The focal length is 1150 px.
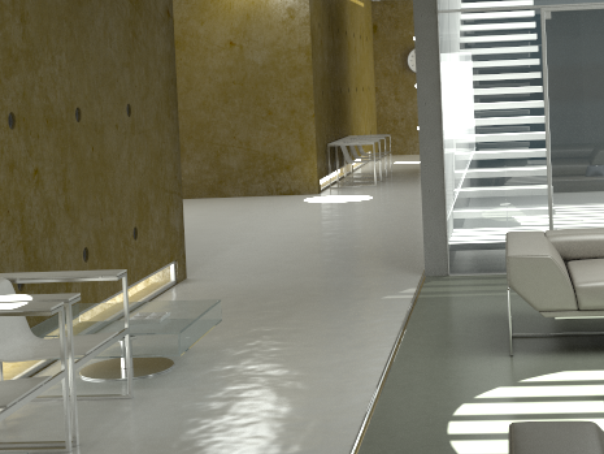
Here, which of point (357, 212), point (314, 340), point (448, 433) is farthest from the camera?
point (357, 212)

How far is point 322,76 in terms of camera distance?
17333 millimetres

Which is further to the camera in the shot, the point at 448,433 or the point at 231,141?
the point at 231,141

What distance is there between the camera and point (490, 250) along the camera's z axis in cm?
918

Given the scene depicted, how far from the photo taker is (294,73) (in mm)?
16463

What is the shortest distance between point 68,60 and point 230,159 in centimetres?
945

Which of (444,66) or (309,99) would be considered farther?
(309,99)

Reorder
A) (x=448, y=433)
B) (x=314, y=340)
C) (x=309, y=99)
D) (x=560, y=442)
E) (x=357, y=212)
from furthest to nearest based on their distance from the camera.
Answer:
1. (x=309, y=99)
2. (x=357, y=212)
3. (x=314, y=340)
4. (x=448, y=433)
5. (x=560, y=442)

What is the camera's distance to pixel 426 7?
29.6 feet

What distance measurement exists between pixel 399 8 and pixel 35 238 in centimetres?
1806

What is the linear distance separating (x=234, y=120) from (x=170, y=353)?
417 inches

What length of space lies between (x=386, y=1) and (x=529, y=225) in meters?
15.6

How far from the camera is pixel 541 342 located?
22.2ft

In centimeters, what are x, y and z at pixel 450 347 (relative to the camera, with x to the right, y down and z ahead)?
(87, 71, 680)

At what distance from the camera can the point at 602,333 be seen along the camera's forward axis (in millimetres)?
6876

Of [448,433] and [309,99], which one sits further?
[309,99]

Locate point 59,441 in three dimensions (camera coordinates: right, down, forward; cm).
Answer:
(-109, 96, 544)

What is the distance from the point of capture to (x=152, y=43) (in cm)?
906

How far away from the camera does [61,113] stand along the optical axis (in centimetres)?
723

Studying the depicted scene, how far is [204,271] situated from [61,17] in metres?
3.48

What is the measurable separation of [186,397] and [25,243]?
4.49ft

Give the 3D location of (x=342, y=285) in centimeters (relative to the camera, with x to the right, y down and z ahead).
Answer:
(32, 45, 909)

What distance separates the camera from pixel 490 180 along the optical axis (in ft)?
29.9
